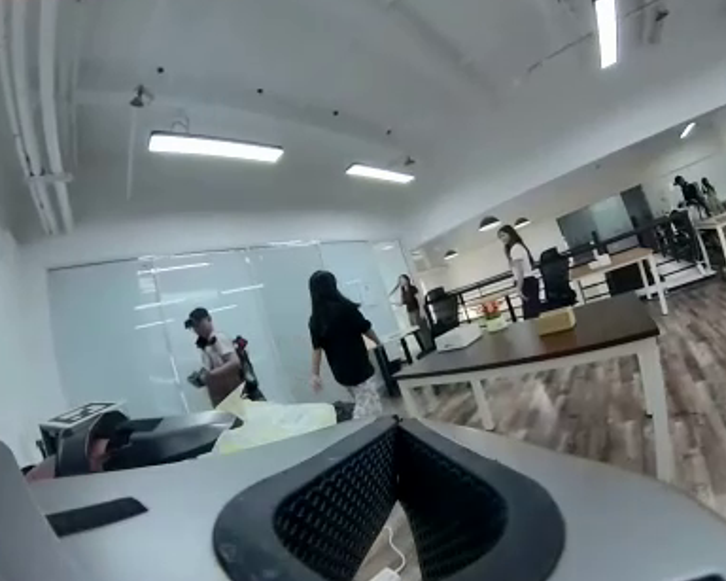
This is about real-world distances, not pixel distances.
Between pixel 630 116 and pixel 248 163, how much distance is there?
525.0 centimetres

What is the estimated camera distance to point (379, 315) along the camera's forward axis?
4.481 metres

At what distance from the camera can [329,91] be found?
287.7 centimetres

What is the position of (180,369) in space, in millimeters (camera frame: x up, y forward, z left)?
(-785, 2581, 1802)

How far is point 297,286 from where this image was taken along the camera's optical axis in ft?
12.152

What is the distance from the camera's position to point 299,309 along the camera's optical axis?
362.8cm

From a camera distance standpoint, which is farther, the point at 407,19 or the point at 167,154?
the point at 167,154

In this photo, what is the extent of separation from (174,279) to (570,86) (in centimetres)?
565.2

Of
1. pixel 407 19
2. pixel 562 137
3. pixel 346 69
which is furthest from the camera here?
pixel 562 137

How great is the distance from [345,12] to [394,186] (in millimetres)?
3496

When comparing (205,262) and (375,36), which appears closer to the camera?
(375,36)

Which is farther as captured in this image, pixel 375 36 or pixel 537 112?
pixel 537 112

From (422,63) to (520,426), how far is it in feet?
12.333

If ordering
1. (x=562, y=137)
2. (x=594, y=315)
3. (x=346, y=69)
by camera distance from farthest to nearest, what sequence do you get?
(x=562, y=137) → (x=346, y=69) → (x=594, y=315)

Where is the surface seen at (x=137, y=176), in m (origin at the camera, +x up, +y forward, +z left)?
(1.222, 2.678, 2.562)

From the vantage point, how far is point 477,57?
2.694 meters

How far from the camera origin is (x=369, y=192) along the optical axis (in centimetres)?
503.3

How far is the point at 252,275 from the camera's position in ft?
10.991

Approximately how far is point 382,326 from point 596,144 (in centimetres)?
419.0

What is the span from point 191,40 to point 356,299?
3623 mm

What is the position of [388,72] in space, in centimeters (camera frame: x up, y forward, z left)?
(250.1, 277.9, -24.0)

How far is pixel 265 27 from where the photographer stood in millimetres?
1896

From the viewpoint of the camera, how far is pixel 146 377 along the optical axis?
7.804 ft
